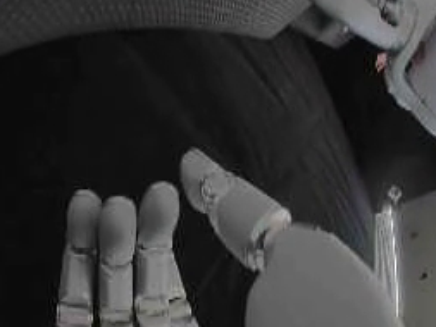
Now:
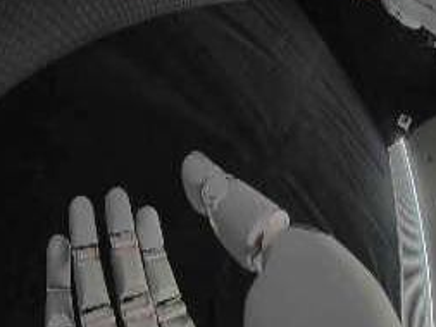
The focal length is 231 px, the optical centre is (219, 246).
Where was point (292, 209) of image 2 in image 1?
hidden
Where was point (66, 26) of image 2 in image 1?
[93, 6]
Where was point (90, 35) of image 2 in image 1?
[114, 22]
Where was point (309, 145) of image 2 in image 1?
[300, 193]
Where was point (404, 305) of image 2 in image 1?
out of view
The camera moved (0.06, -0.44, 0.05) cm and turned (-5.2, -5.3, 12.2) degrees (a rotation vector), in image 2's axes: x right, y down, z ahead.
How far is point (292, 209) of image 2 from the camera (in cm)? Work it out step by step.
Match in image 1: hidden, so can't triangulate
Depth ≈ 83.9 cm
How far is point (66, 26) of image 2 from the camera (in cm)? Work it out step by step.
Match in image 1: (93, 6)
Lens distortion: too large to triangulate
Depth ≈ 15.7 cm
